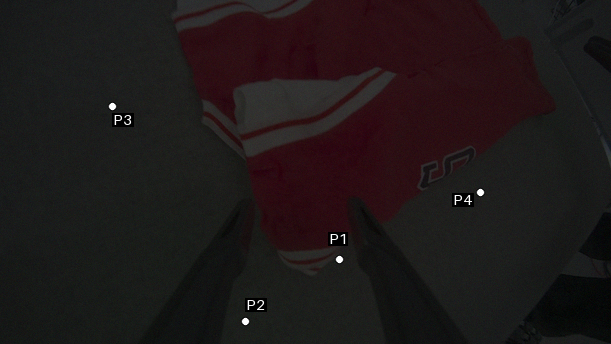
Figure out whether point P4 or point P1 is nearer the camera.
Point P1.

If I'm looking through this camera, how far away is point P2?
About 15.0 cm.

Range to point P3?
About 16.7 cm.

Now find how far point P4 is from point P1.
About 17.5 cm.

